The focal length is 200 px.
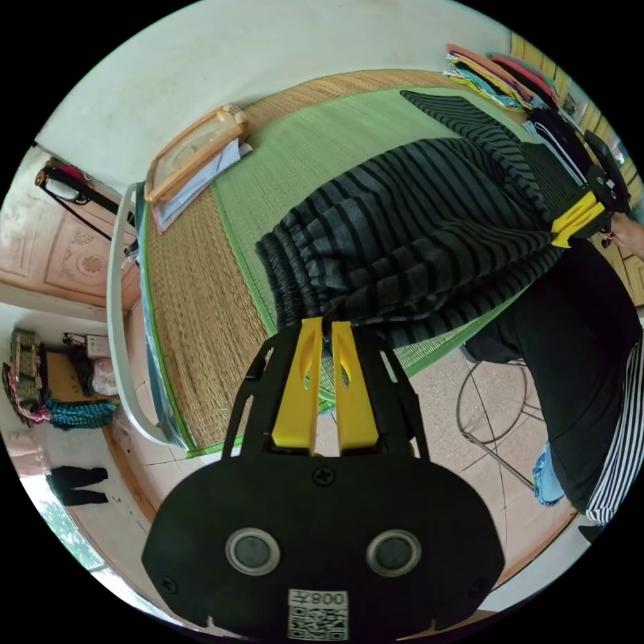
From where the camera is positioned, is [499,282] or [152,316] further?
[152,316]

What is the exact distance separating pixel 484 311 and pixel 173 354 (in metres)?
0.582

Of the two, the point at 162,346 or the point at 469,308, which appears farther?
the point at 162,346

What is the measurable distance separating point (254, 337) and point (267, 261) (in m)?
0.130

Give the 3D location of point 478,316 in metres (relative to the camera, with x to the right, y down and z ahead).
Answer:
(0.235, -0.011, 0.238)

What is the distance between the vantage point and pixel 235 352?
0.323 m

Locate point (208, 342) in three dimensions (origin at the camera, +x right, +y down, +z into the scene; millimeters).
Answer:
(-216, 38, 335)

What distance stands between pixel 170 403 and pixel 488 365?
3.925 feet

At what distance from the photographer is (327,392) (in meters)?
0.278

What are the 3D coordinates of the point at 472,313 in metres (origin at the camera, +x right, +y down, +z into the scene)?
(0.222, -0.015, 0.236)

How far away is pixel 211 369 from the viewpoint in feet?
1.066

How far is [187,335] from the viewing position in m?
0.348

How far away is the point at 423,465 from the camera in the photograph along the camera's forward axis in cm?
4.5

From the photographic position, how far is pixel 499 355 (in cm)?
36.2

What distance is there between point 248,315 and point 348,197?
0.261 m

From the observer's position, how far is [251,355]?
1.038 feet

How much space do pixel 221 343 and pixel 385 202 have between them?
0.374 m

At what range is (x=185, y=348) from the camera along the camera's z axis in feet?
1.127

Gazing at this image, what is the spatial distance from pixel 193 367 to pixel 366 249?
37.9 cm

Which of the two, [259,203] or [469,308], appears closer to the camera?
[469,308]

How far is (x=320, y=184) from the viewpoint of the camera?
1.125 ft
